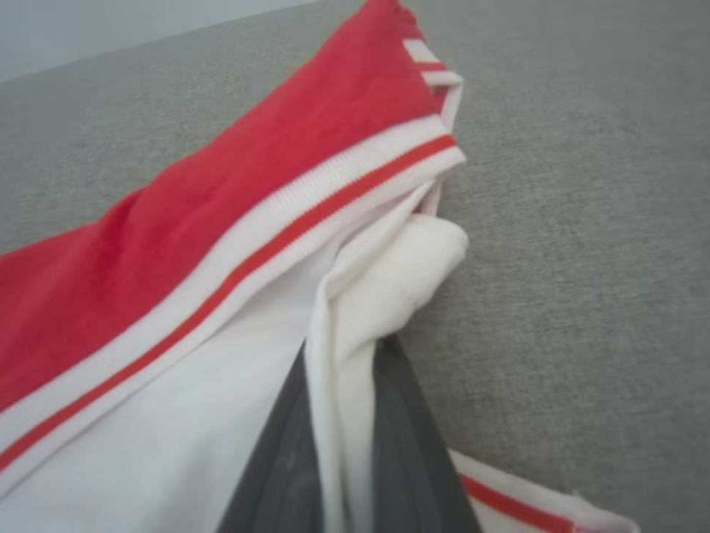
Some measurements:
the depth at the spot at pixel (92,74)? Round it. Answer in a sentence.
The picture puts the spot at pixel (92,74) at a depth of 23 centimeters.
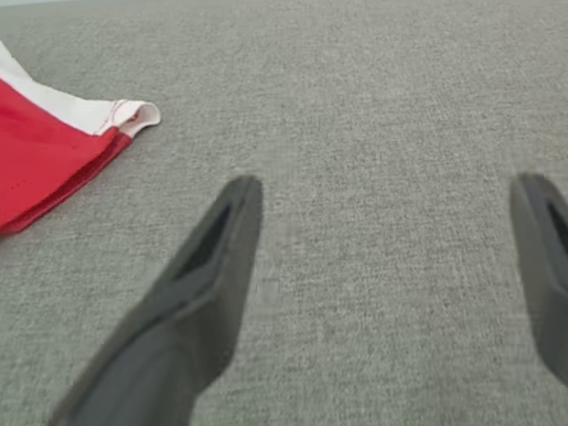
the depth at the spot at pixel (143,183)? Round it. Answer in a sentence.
The picture puts the spot at pixel (143,183) at a depth of 23 centimeters.
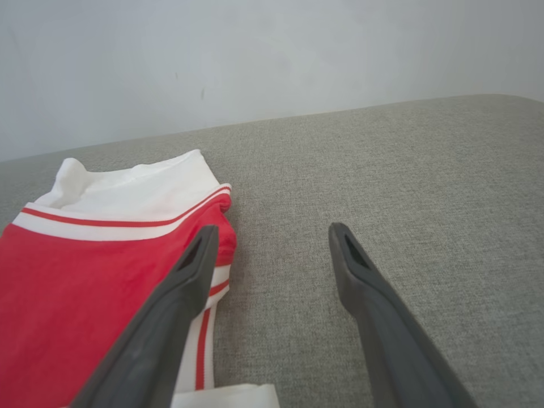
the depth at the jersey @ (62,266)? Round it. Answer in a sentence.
The picture puts the jersey @ (62,266) at a depth of 16 centimeters.
